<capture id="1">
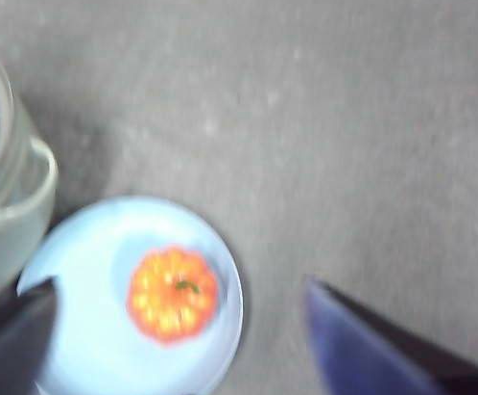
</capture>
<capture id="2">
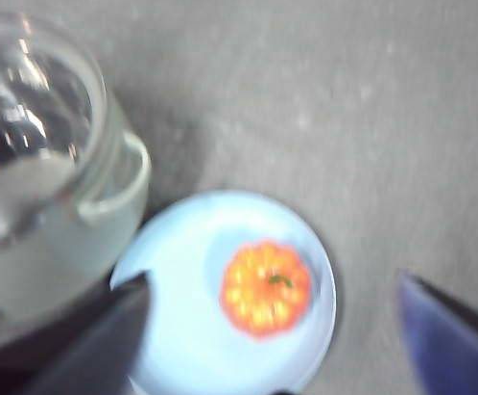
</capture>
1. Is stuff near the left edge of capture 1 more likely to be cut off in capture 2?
No.
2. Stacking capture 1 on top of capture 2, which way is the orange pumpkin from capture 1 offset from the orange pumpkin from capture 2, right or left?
Left.
